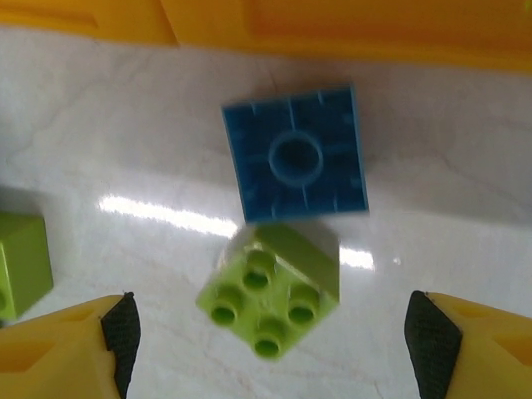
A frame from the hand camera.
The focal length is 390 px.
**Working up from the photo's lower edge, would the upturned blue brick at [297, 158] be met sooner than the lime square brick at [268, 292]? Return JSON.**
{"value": "no"}

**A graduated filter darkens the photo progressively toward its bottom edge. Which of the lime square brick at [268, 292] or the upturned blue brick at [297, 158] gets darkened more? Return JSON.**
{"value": "the lime square brick"}

